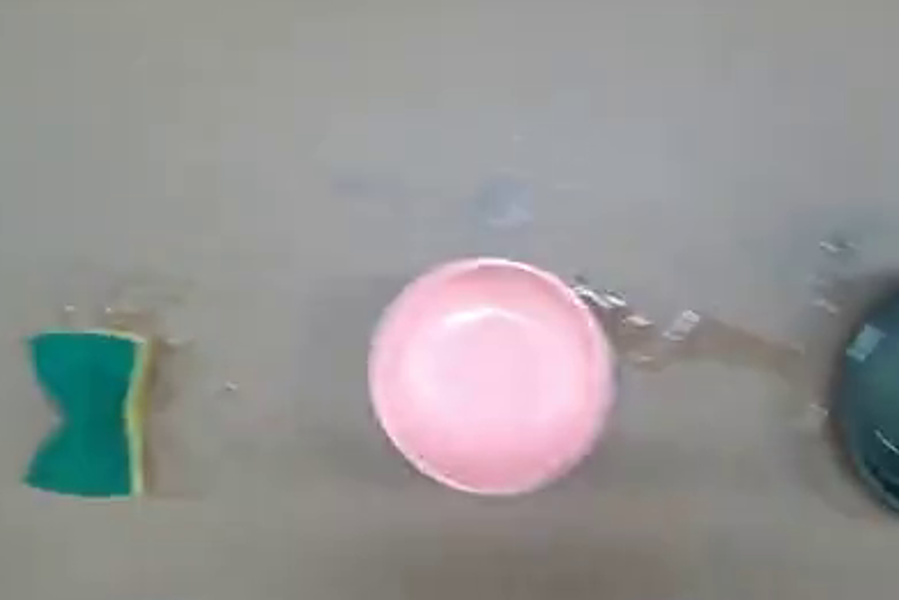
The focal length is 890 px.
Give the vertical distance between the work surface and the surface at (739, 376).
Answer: 0.0 inches.
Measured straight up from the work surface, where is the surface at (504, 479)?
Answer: 1.1 inches.
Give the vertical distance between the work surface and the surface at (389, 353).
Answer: 1.5 inches.
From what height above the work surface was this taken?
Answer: 22.1 inches.
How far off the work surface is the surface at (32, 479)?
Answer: 0.7 inches.
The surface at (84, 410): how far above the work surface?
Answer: 0.8 inches.
